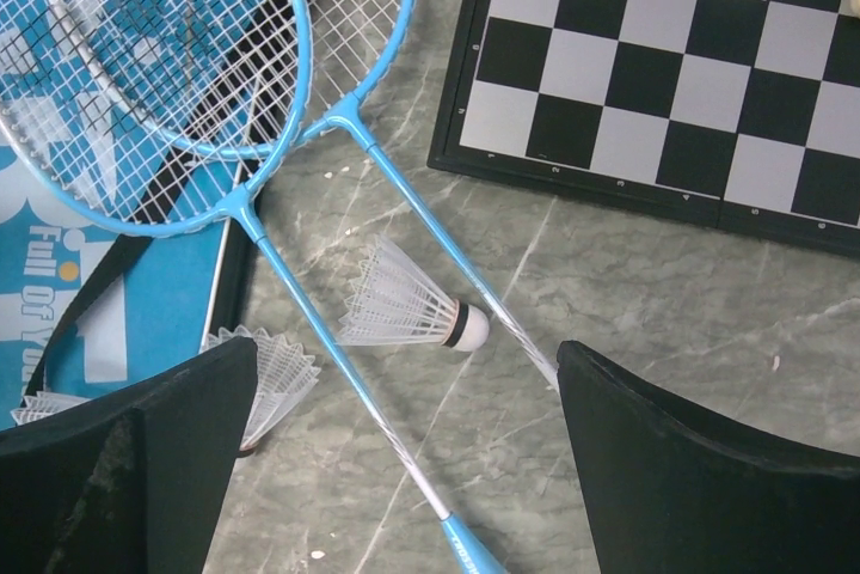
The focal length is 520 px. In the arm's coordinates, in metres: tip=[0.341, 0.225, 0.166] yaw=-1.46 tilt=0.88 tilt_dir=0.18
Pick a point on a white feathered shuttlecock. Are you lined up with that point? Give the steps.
White feathered shuttlecock: pixel (401, 311)
Where the gripper would land if lowered straight down: (433, 322)
Gap right in the image ≈ -0.014 m
Gap up in the image ≈ 0.006 m
Image right, in the arm's axes = (cos(yaw), sin(yaw)) = (cos(-1.46), sin(-1.46)) = (0.111, -0.994)
Image up, in the arm's axes = (-sin(yaw), cos(yaw)) = (0.994, 0.111)
Move = gap right × image right + gap up × image up = -0.014 × (0.111, -0.994) + 0.006 × (0.994, 0.111) = (0.004, 0.015) m
New position = tip + move = (0.341, 0.225) + (0.004, 0.015) = (0.345, 0.240) m
Length of the move = √(0.004² + 0.015²) = 0.016 m
Lined up (within 0.02 m)? 0.016 < 0.02, so yes
